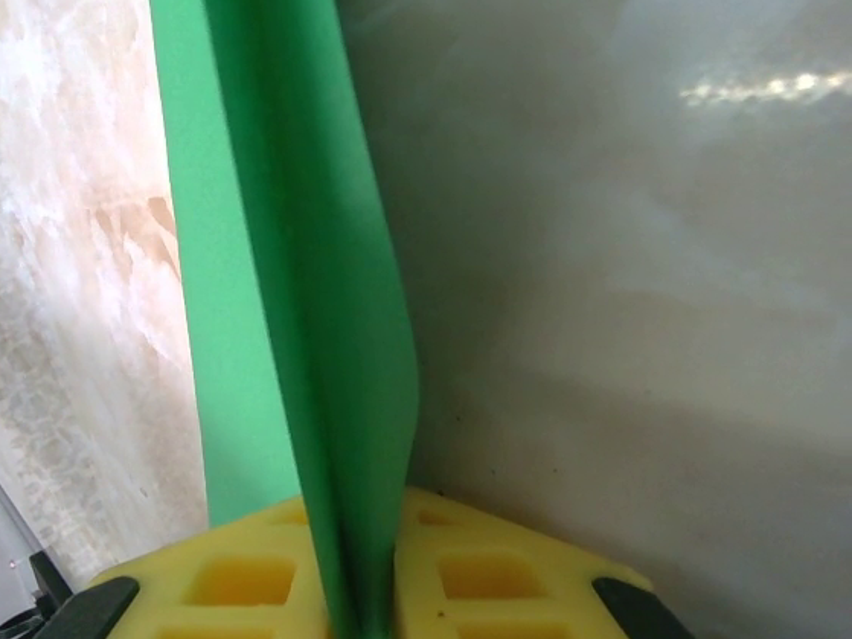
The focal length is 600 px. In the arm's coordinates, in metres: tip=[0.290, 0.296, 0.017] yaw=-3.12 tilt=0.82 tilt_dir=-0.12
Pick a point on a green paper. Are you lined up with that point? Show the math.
Green paper: at (250, 472)
Spot straight below the gripper: (407, 487)
Offset right in the picture ≈ -0.037 m
Offset up in the picture ≈ -0.013 m, ignoring height (the point only appears above the landing spot because of the viewpoint)
Picture right, in the arm's axes = (cos(yaw), sin(yaw)) = (cos(-3.12), sin(-3.12)) = (-1.000, -0.022)
Picture up, in the arm's axes = (-sin(yaw), cos(yaw)) = (0.022, -1.000)
Move = offset right × picture right + offset up × picture up = -0.037 × (-1.000, -0.022) + (-0.013) × (0.022, -1.000) = (0.037, 0.014) m
Target = tip + move = (0.290, 0.296) + (0.037, 0.014) = (0.327, 0.310) m
Length of the move = √(0.037² + 0.014²) = 0.040 m
Lined up (within 0.02 m)? 0.040 ≥ 0.02, so no
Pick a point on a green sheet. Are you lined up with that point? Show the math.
Green sheet: at (328, 299)
Spot straight below the gripper: (407, 487)
Offset right in the picture ≈ 0.011 m, ignoring height (the point only appears left of the landing spot because of the viewpoint)
Offset up in the picture ≈ 0.043 m
Picture right, in the arm's axes = (cos(yaw), sin(yaw)) = (cos(-3.12), sin(-3.12)) = (-1.000, -0.022)
Picture up, in the arm's axes = (-sin(yaw), cos(yaw)) = (0.022, -1.000)
Move = offset right × picture right + offset up × picture up = 0.011 × (-1.000, -0.022) + 0.043 × (0.022, -1.000) = (-0.010, -0.043) m
Target = tip + move = (0.290, 0.296) + (-0.010, -0.043) = (0.280, 0.253) m
Length of the move = √((-0.010)² + (-0.043)²) = 0.044 m
Lined up (within 0.02 m)? 0.044 ≥ 0.02, so no
